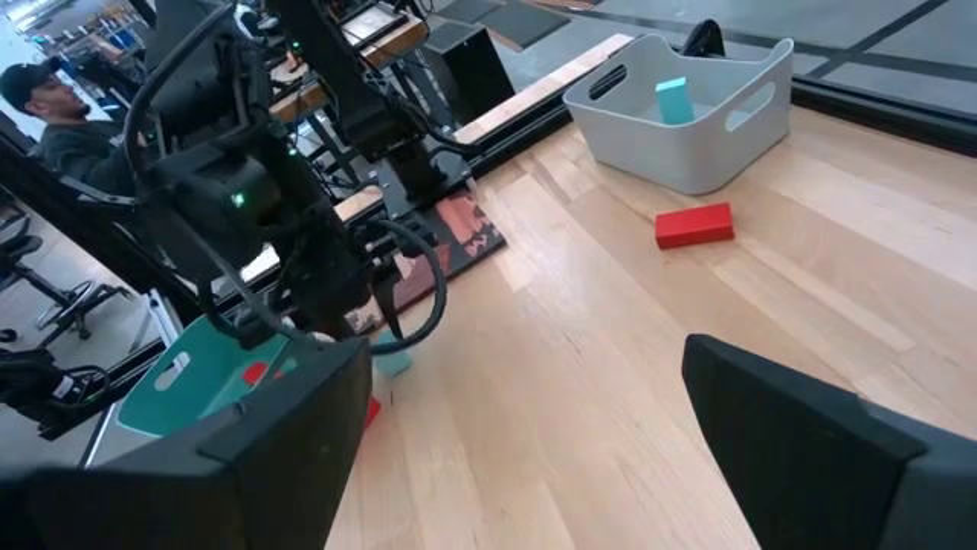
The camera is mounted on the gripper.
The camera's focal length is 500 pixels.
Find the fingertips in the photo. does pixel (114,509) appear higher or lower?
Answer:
lower
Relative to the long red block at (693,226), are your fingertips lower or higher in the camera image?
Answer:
lower
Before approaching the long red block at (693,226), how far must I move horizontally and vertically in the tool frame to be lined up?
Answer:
right by 162 millimetres and down by 55 millimetres
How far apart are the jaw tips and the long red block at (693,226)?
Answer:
347 millimetres
